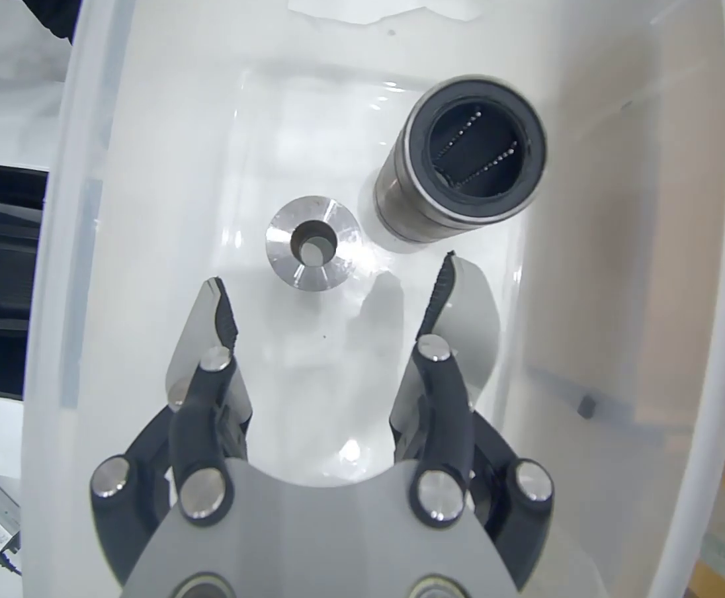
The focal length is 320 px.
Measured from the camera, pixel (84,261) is 0.158 m away.
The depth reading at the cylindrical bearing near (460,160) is 0.135 m.
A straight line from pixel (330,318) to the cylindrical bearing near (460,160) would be 0.100 m long.
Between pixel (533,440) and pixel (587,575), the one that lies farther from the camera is pixel (533,440).
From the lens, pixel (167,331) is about 0.165 m away.
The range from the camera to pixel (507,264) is 0.179 m.
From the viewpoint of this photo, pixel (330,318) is 0.173 m away.
